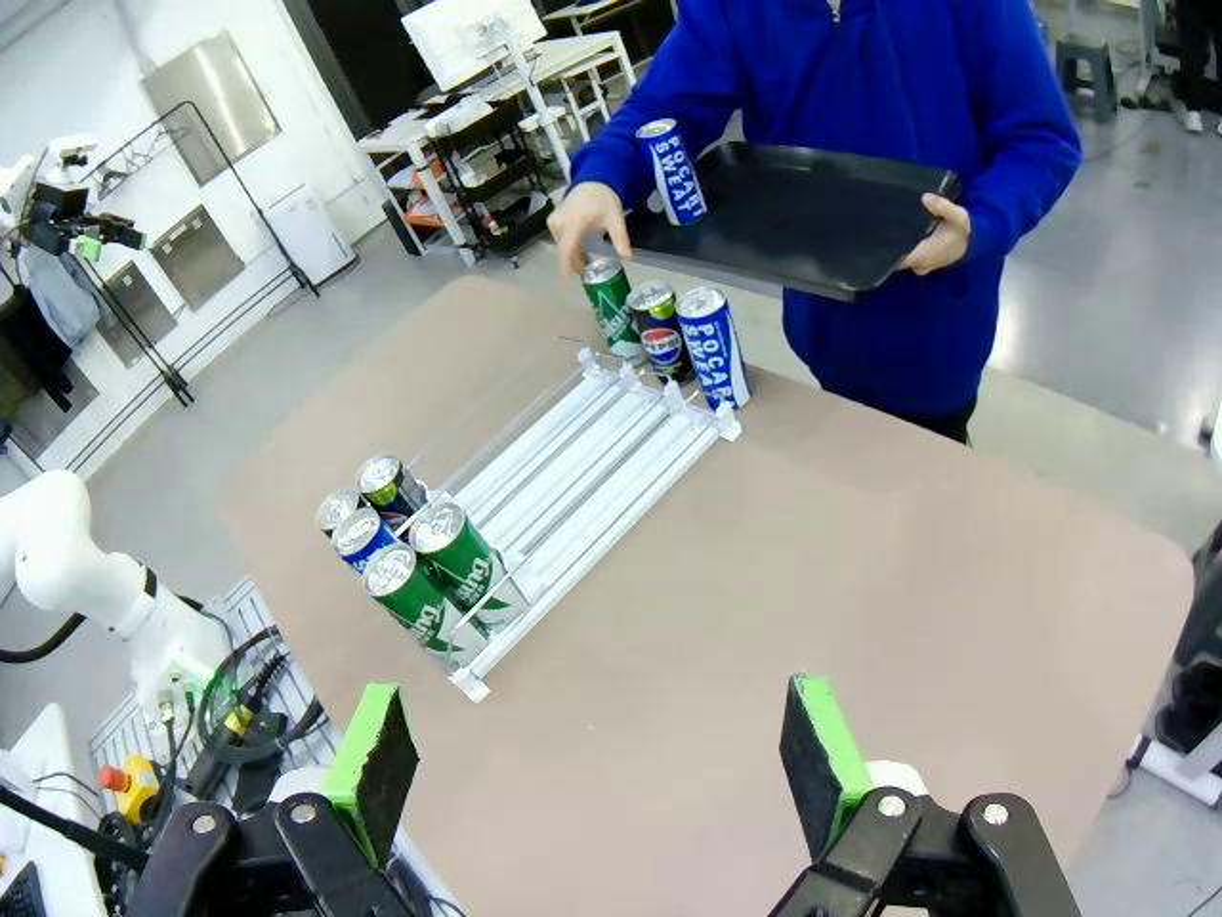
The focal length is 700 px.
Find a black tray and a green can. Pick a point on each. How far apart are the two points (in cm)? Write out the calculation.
Black tray: at (812, 220), depth ≈ 72.7 cm
Green can: at (604, 281), depth ≈ 75.4 cm
Gap in the image plane ≈ 24.6 cm
Depth gap = 75.4 - 72.7 = 2.7 cm
Straight-line distance = √(gap in the image plane² + depth gap²) = √(24.6² + 2.7²) = 24.7 cm
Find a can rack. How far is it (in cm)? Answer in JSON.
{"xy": [579, 467], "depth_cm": 74.7}
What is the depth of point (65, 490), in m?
0.727
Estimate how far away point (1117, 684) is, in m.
0.407
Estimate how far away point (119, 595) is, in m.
0.773
